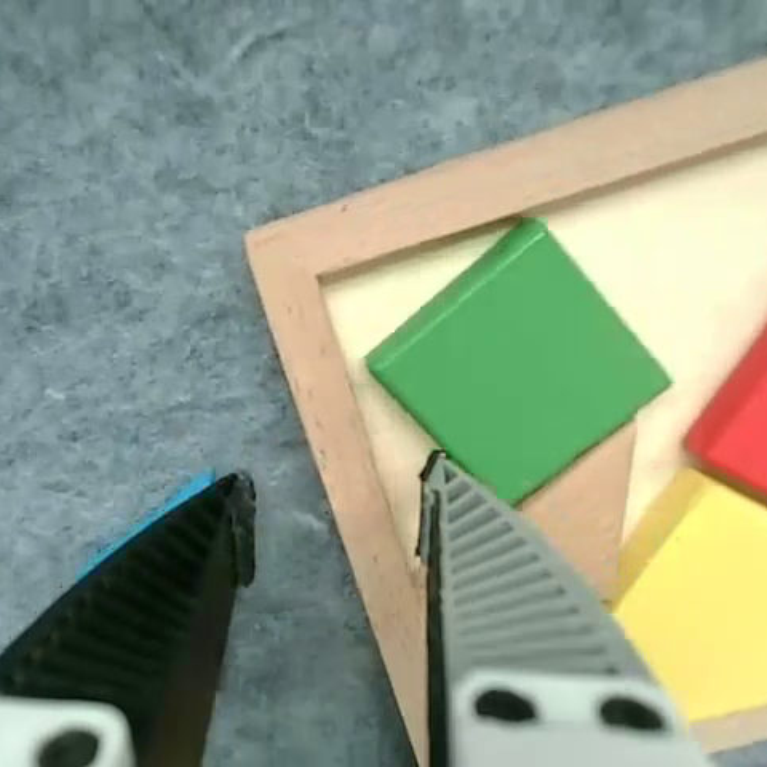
- Discarding the one that sits lower in the picture, which of the green square near (518, 366) or the plain wooden triangle near (577, 510) is kept?
- The green square
- Should the operator aim the camera further left or right to frame the square wooden tray near (705, 152) in the middle?
- Right
